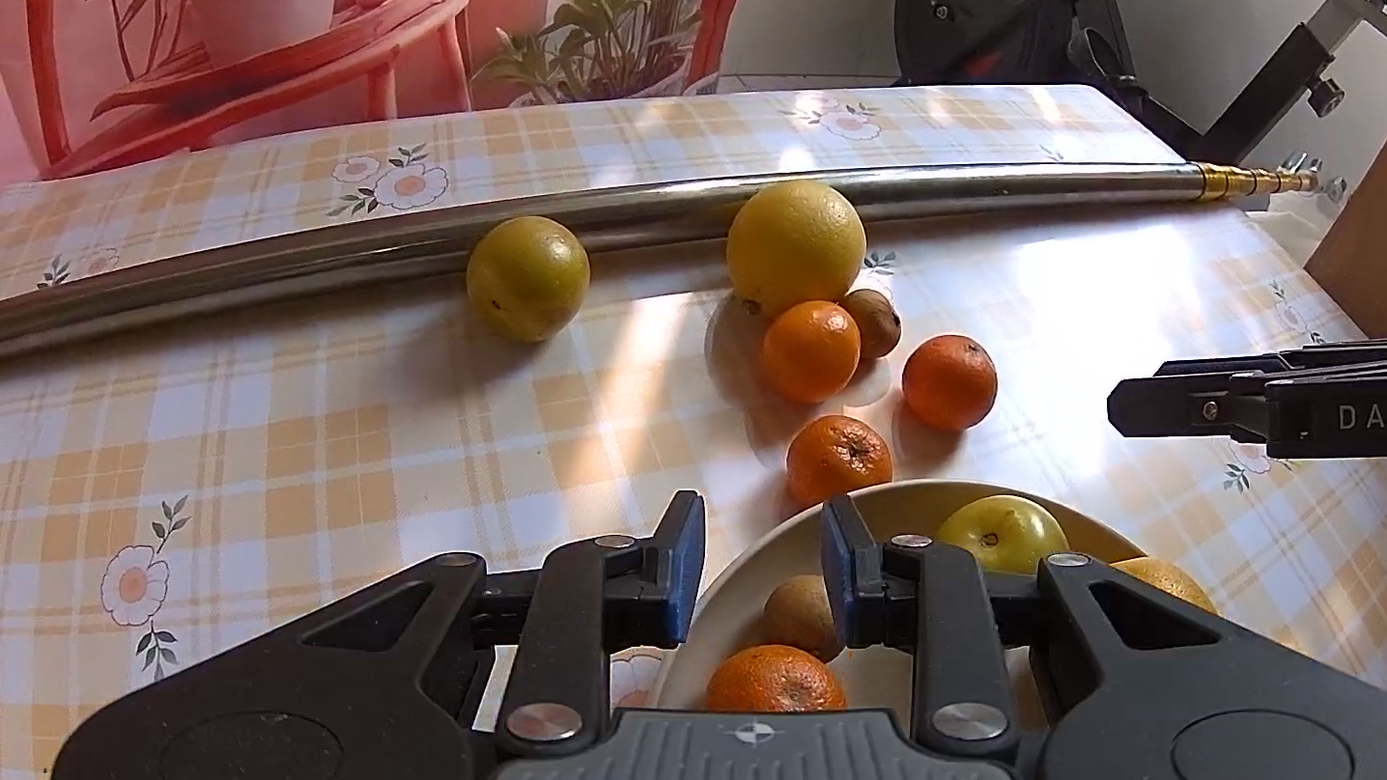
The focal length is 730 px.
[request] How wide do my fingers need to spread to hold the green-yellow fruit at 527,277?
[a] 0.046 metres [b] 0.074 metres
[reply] a
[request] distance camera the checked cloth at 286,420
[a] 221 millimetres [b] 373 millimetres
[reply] a
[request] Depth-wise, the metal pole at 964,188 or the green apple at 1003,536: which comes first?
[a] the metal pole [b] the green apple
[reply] b
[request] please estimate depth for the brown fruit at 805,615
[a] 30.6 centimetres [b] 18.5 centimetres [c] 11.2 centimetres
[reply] b
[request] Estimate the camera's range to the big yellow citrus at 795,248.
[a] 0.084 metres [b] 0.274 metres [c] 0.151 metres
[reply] b
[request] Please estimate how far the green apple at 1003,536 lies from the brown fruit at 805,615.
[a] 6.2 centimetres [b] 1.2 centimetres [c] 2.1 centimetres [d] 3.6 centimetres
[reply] a
